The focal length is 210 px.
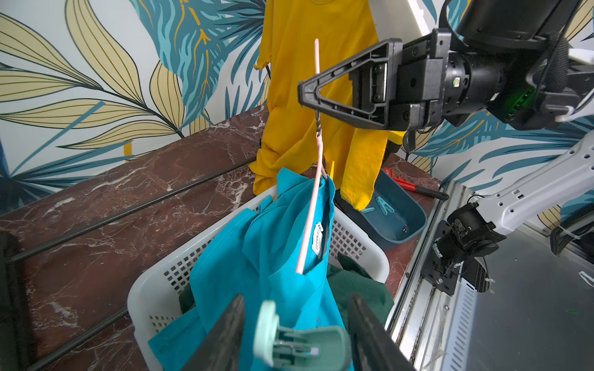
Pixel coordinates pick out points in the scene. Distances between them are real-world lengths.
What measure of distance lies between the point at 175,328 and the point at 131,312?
65 mm

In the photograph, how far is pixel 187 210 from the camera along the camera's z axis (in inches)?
19.47

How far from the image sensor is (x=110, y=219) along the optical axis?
0.43 meters

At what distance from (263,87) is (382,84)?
2.500 feet

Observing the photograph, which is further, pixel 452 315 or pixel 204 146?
pixel 204 146

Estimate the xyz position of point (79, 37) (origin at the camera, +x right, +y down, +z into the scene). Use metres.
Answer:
(-0.420, -0.266, 0.400)

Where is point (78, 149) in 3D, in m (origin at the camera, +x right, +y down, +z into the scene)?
(-0.510, -0.078, 0.484)

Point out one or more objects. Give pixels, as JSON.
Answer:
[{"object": "red pipe wrench", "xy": [398, 181]}, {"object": "pale teal clothespin", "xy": [299, 347]}]

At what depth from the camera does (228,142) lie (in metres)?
0.67

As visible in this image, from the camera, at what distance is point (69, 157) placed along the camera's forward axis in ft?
1.57

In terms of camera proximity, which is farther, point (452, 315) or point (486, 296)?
point (486, 296)

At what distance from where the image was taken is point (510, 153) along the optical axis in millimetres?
597

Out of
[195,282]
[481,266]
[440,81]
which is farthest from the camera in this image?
[481,266]

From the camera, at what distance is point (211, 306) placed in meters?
0.29

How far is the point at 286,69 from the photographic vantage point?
1.452 feet

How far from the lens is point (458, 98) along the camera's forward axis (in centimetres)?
19.9

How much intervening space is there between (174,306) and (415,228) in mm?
544

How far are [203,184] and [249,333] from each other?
375 mm
